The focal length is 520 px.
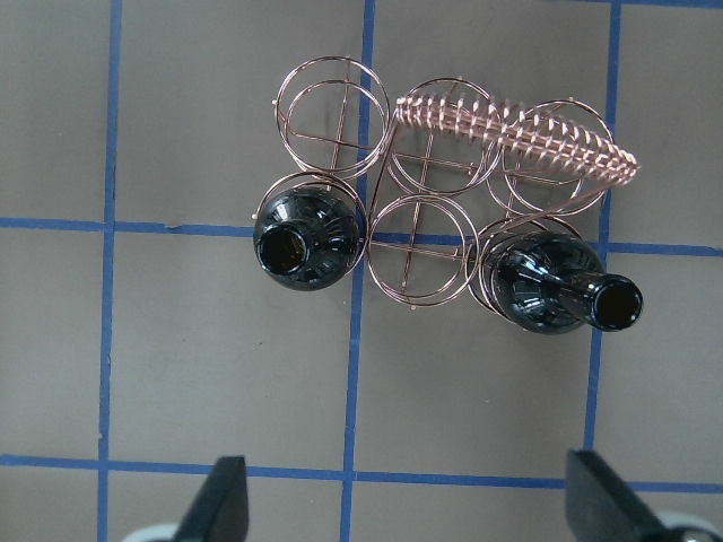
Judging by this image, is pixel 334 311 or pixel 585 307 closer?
pixel 585 307

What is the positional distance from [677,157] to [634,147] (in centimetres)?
4.3

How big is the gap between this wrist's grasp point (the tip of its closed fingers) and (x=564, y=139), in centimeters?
12.4

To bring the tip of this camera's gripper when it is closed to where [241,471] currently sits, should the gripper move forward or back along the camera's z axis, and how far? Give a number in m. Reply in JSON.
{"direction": "back", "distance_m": 0.022}

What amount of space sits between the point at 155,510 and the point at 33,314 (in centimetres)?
23.0

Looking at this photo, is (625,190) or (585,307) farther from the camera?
(625,190)

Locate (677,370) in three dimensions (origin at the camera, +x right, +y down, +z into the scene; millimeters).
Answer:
(306, 102, 515)

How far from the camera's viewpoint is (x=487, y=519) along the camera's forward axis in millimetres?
523

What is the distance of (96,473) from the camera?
1.707 ft

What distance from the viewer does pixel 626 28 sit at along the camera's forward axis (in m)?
0.497

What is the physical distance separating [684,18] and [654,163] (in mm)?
140

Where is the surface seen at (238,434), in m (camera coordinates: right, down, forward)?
(-0.128, 0.166, 0.518)

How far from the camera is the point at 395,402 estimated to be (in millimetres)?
516

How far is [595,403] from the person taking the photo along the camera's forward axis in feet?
1.696

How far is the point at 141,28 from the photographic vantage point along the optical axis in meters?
0.496

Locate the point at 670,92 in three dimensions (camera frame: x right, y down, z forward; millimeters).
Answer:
(291, -169, 500)

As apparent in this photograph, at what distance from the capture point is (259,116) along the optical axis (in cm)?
50.2

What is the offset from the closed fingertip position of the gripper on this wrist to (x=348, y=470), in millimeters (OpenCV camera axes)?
(-31, 142, 361)

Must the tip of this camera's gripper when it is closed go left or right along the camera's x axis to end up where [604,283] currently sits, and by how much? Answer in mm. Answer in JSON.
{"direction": "right", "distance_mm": 107}

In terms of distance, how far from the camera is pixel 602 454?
1.705 feet

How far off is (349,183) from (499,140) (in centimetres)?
33.1

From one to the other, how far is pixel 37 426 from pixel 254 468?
8.67 inches

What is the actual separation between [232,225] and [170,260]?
0.229 ft

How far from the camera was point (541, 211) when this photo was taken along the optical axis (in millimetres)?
493
